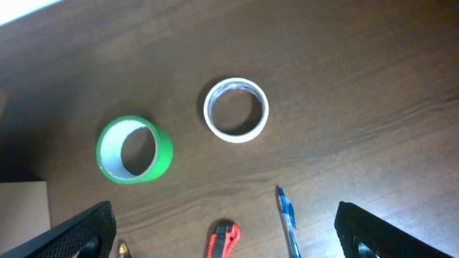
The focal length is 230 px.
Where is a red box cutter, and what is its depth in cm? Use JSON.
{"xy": [225, 236], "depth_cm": 31.2}
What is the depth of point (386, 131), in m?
0.329
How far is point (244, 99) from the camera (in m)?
0.354
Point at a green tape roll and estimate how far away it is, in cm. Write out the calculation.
Location: (125, 125)
Edge pixels: (96, 149), (172, 149)
Size in the image = 172 − 96 = 76 px
True size ≈ 9.9 cm
Distance from the camera = focal length × true size / size in the image = 230 × 9.9 / 76 = 30.0 cm
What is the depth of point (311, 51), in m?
0.359
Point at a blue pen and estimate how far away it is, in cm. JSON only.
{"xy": [285, 203], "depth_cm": 31.6}
